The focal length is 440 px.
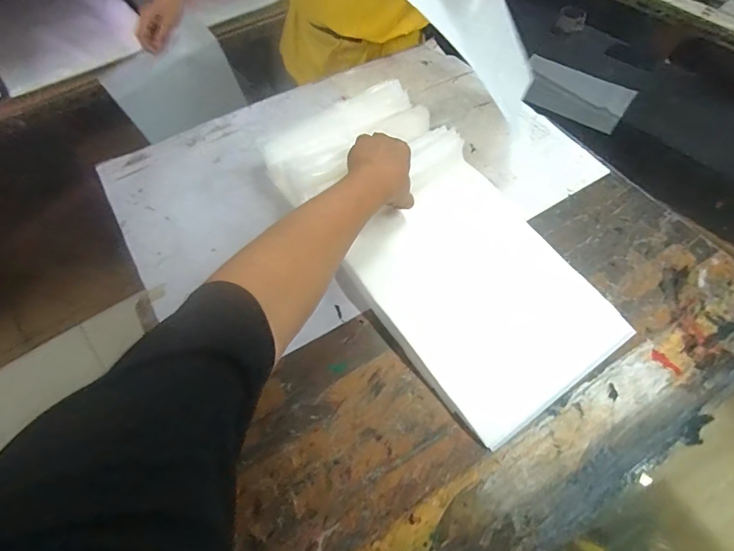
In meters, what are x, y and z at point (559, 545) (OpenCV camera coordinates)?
(0.191, 0.269, 0.439)

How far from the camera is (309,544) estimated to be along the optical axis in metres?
0.44

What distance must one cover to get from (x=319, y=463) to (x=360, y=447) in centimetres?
4.9

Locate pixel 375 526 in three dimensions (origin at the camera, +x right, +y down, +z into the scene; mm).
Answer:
(8, 258, 452)

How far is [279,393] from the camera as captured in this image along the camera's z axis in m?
0.52

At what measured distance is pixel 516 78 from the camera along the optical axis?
2.495ft

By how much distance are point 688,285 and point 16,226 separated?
169.9cm

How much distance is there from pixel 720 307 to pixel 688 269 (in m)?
0.06

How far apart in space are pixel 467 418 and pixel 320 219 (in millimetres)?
283

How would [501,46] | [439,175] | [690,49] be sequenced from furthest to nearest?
[690,49], [501,46], [439,175]

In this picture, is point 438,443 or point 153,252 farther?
point 153,252

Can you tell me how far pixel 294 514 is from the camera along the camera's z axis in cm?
45.8

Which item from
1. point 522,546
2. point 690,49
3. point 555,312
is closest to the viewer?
point 522,546

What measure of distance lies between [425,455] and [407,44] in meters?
0.81

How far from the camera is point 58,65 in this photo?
1299 millimetres

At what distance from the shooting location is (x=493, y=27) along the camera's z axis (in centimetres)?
71.2

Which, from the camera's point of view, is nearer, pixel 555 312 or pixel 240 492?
pixel 240 492

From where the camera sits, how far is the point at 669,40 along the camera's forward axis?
4.953 feet

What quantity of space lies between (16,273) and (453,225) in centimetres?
152.5

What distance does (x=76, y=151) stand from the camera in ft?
4.18

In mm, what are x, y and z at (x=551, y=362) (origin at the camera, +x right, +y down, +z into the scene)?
(229, 107, 545)

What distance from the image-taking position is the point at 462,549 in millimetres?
439

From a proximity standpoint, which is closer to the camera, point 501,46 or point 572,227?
point 572,227
